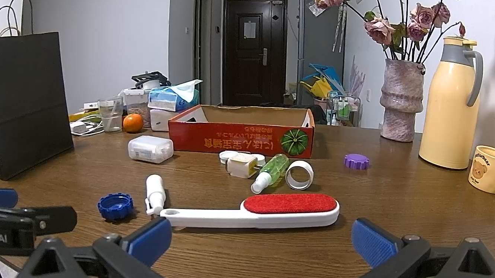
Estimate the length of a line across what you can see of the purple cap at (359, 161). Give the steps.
Physical size ≈ 5.4 cm
Opposite edges: (343, 161), (369, 162)
Size in pixels = √((369 − 343)² + (162 − 161)²) = 26 px
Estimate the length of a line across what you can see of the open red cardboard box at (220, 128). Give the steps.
Physical size ≈ 32.0 cm
Opposite edges: (168, 125), (314, 134)
Size in pixels = √((314 − 168)² + (134 − 125)²) = 146 px
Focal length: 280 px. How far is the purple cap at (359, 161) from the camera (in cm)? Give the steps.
Distance = focal length × physical size / size in pixels = 280 × 5.4 / 26 = 58.2 cm
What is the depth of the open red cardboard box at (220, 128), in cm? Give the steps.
Distance = focal length × physical size / size in pixels = 280 × 32.0 / 146 = 61.4 cm
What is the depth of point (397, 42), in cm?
65.2
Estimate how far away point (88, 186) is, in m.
0.431
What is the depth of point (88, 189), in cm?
42.0
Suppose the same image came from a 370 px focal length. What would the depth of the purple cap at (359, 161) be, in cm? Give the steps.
Distance = focal length × physical size / size in pixels = 370 × 5.4 / 26 = 76.8 cm
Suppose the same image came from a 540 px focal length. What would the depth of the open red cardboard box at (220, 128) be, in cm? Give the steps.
Distance = focal length × physical size / size in pixels = 540 × 32.0 / 146 = 118.4 cm
